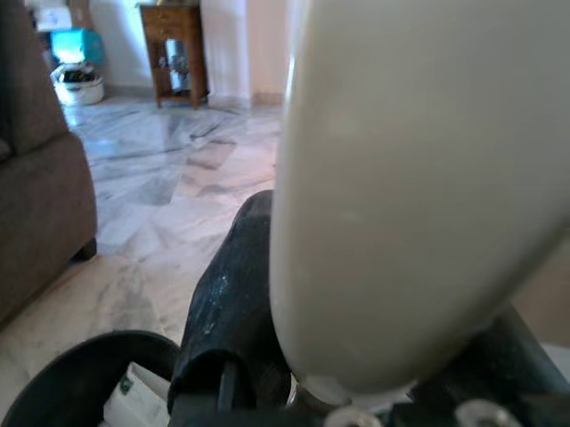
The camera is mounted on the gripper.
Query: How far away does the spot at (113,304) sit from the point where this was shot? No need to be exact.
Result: 1107 mm
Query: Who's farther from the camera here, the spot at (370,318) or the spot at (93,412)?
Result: the spot at (93,412)
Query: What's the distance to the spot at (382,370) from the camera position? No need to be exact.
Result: 66 mm
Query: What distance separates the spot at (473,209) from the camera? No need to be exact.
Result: 51 mm
